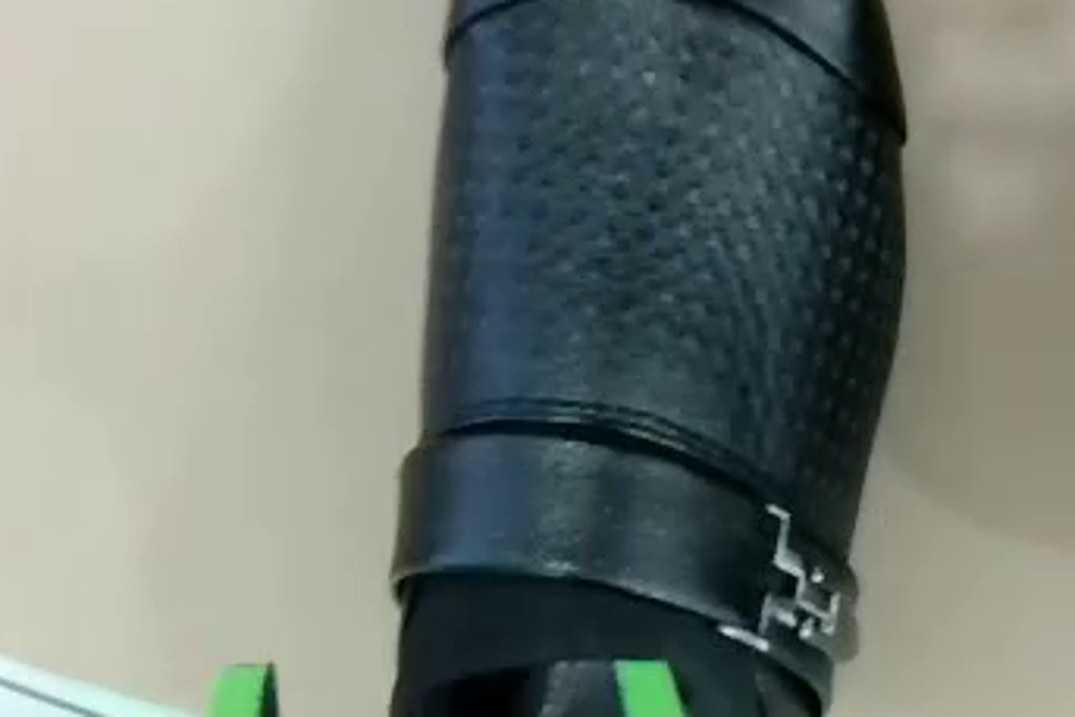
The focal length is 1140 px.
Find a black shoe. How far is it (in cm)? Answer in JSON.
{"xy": [669, 176], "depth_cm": 17.4}
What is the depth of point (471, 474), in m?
0.175
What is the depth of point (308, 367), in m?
0.264
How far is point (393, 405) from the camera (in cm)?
26.2
